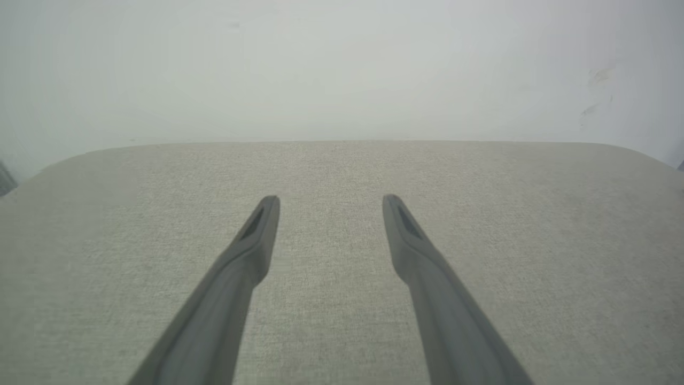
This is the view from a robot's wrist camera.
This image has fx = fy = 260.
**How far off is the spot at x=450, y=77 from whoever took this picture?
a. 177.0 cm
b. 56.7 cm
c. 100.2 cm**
b.

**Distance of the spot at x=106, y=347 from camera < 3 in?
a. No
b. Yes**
a.

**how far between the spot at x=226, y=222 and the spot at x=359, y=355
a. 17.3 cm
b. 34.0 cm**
a.

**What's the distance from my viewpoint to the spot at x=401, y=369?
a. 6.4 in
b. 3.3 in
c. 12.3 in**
a.

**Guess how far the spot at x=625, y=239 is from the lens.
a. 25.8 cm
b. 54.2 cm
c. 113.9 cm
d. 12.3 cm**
a.

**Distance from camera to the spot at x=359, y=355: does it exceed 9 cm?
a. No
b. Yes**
b.

